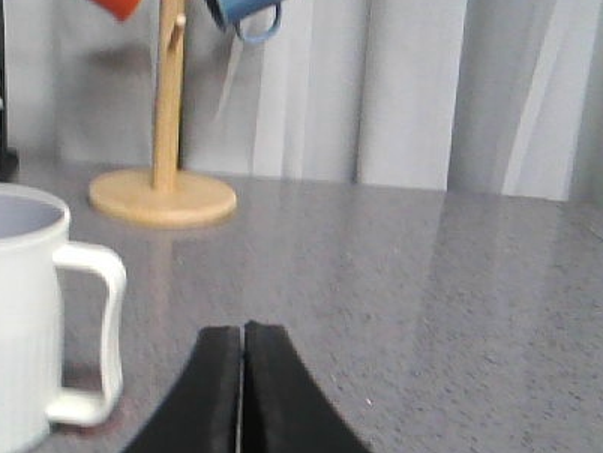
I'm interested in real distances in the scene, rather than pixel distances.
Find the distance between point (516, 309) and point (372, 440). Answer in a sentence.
The distance from point (516, 309) to point (372, 440) is 0.206 m.

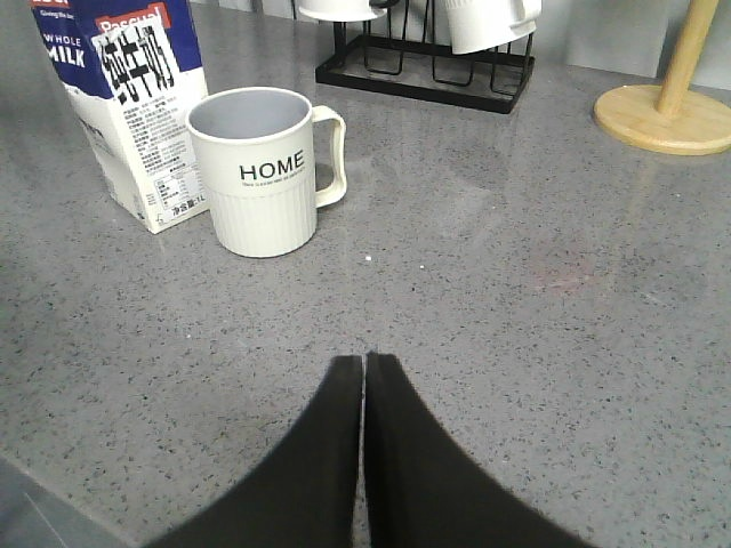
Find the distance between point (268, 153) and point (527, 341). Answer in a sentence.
The distance from point (268, 153) to point (527, 341) is 0.199 m.

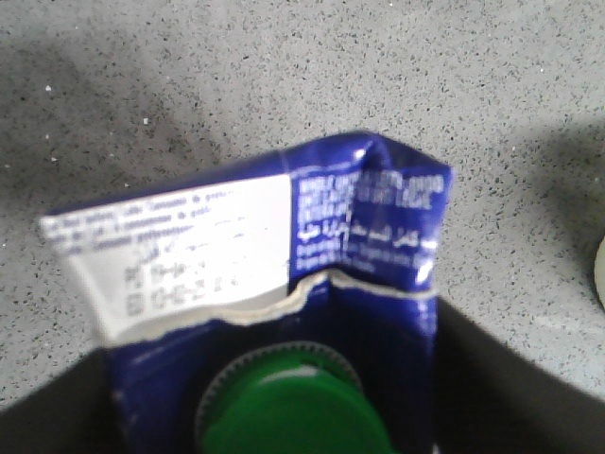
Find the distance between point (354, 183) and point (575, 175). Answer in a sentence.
The distance from point (354, 183) to point (575, 175) is 0.274 m.

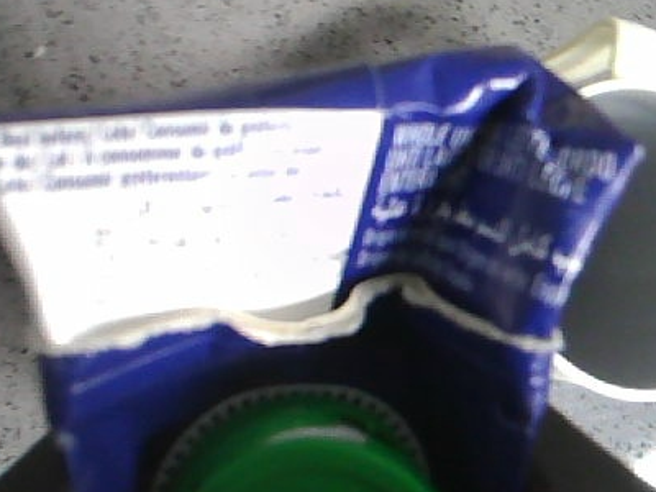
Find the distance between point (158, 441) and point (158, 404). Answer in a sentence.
The distance from point (158, 441) to point (158, 404) is 0.005 m.

